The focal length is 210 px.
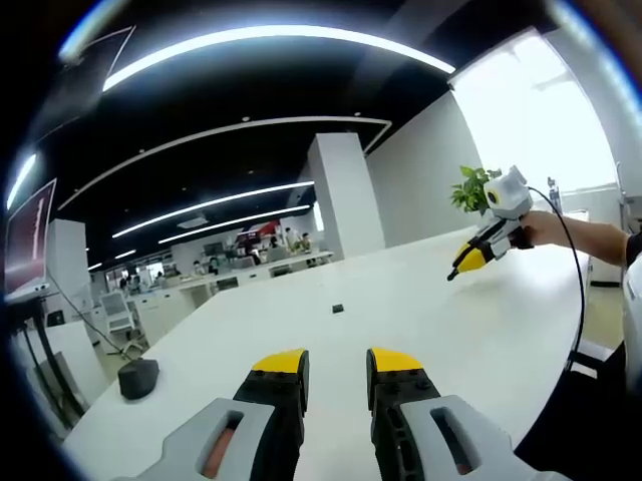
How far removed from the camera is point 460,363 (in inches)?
5.67

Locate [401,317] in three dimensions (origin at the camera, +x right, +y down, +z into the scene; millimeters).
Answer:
(101, 92, 280)

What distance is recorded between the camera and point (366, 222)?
3.25 m

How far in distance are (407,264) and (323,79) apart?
2431mm

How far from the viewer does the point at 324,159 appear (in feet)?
10.20

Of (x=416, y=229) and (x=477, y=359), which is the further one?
(x=416, y=229)

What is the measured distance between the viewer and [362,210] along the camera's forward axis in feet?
10.63

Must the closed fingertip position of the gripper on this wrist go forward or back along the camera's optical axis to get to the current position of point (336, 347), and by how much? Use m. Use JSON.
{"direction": "forward", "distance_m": 0.120}

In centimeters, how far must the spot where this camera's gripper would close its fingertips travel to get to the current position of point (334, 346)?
14.0

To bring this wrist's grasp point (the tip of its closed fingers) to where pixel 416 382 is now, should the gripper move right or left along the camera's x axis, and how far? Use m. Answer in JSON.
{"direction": "right", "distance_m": 0.035}

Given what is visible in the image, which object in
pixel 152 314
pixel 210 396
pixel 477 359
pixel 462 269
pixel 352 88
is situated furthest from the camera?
pixel 352 88

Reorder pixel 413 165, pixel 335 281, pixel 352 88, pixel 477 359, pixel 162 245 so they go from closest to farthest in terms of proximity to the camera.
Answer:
pixel 477 359 < pixel 335 281 < pixel 352 88 < pixel 413 165 < pixel 162 245

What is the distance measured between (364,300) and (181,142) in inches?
131.91

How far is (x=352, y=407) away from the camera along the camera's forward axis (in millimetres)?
134

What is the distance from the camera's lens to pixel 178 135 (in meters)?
2.10

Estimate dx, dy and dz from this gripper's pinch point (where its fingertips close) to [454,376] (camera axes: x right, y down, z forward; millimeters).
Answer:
(105, 52, 7)

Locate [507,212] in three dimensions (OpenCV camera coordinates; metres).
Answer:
(0.284, -0.064, 0.250)

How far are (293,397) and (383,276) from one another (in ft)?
1.72

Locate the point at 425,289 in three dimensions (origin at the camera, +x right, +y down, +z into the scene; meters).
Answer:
(0.176, 0.068, 0.363)

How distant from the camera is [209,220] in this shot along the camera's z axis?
4.61m

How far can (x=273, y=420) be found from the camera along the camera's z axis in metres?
0.05

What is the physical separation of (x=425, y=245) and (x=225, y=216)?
4.92 m

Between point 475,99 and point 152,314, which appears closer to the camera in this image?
point 475,99

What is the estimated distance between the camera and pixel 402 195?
335.2 centimetres

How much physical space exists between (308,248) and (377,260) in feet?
7.67

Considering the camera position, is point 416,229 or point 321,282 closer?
point 321,282

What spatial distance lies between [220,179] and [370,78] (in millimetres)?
3266
